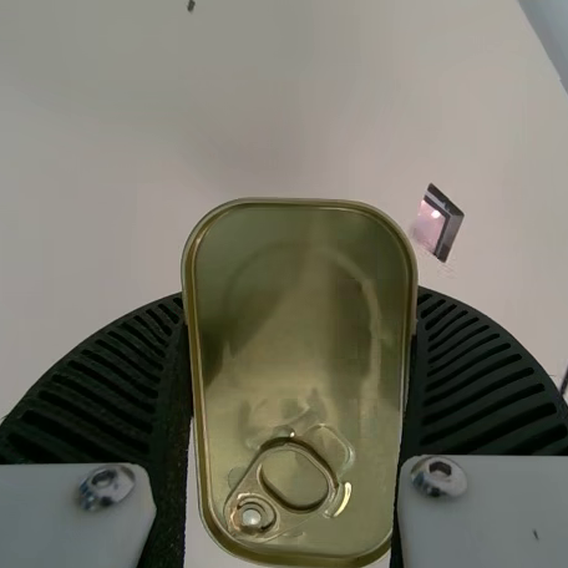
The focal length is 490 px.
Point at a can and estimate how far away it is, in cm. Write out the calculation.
Position in the image: (300, 289)
Edge pixels: (291, 566), (301, 201)
Span in pixels = √((301 − 291)² + (566 − 201)²) = 365 px
True span ≈ 9.4 cm
Depth = focal length × true span / span in pixels = 490 × 9.4 / 365 = 12.6 cm
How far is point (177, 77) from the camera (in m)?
0.270
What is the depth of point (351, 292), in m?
0.115
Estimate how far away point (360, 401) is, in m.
0.119
